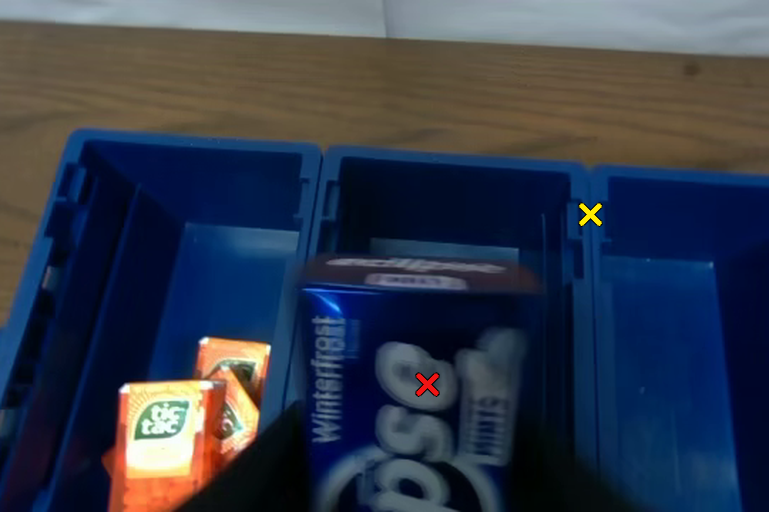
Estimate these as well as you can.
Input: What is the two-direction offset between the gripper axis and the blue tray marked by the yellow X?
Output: right: 61 millimetres, up: 9 millimetres
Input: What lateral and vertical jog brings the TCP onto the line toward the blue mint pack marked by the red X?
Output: right: 2 millimetres, up: 32 millimetres
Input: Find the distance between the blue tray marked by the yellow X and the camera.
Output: approx. 169 millimetres
